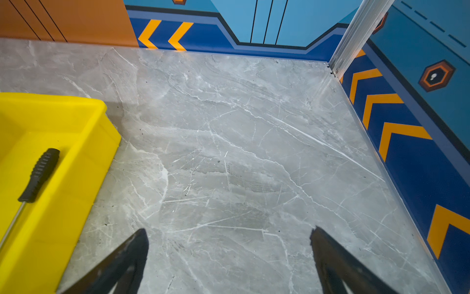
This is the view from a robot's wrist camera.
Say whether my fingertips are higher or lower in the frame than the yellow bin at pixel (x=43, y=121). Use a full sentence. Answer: The fingertips are lower in the frame.
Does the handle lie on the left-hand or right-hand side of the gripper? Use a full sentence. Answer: Aligning the TCP with the handle requires a shift to the left.
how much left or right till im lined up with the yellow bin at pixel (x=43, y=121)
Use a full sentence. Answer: The lateral move that lines the hand up with the yellow bin is 295 mm left.
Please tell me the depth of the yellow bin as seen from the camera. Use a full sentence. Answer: The z-distance from the camera to the yellow bin is 263 mm.
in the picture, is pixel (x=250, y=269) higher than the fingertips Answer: No.
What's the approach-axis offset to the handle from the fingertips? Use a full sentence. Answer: Along where the gripper points, the separation between its tips and the handle is 142 mm.
